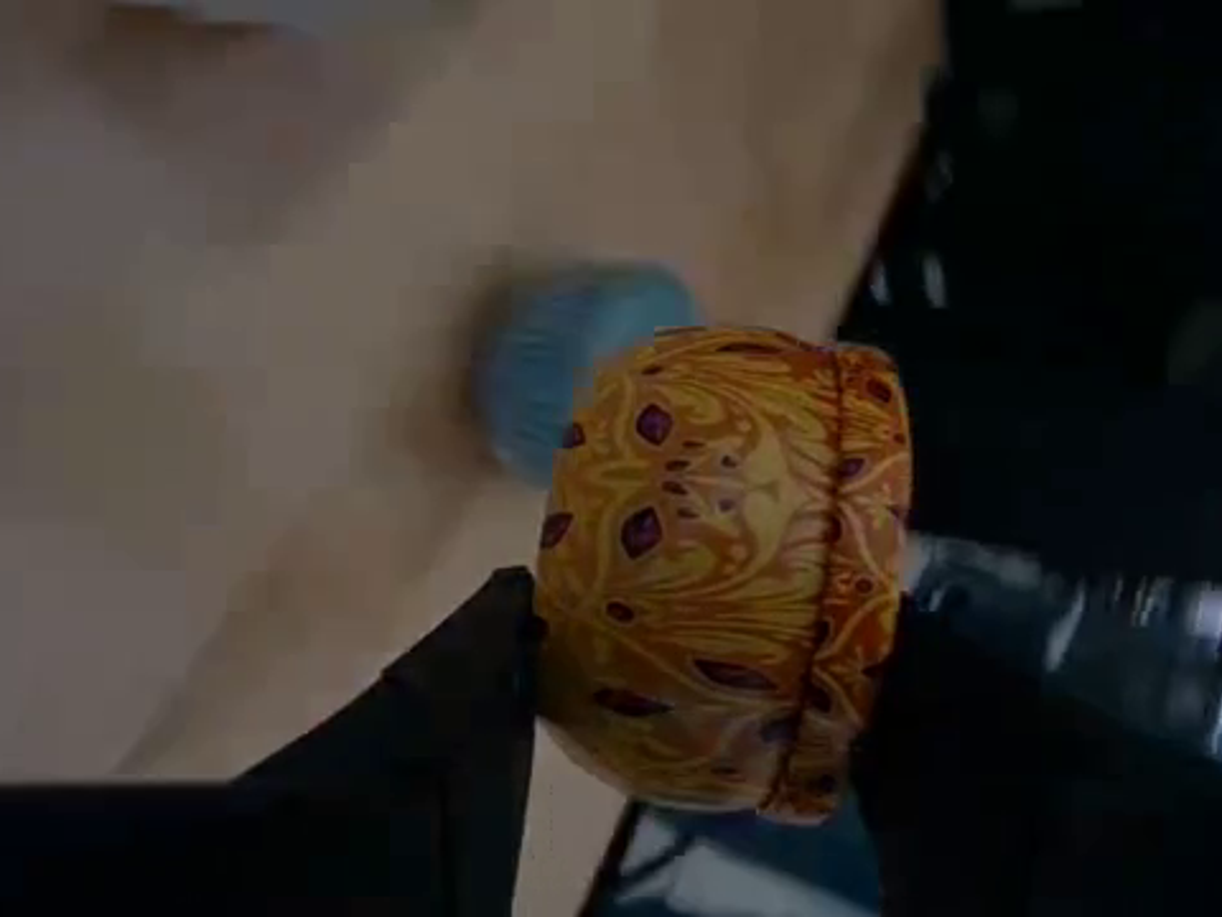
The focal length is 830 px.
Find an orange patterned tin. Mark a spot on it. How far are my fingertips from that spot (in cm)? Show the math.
Where the fingertips would meet: at (675, 610), depth ≈ 11.0 cm
Orange patterned tin: at (719, 574), depth ≈ 8.6 cm
Forward = object depth - fingertip depth = 8.6 - 11.0 = -2.4 cm
Right of the fingertips ≈ 0.2 cm
Down from the fingertips ≈ -0.8 cm
Total distance = √(forward² + right² + down²) = √((-2.4)² + 0.2² + (-0.8)²) = 2.5 cm
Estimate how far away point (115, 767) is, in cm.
15.2
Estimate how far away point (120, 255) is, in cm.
13.8
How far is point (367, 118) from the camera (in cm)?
17.3
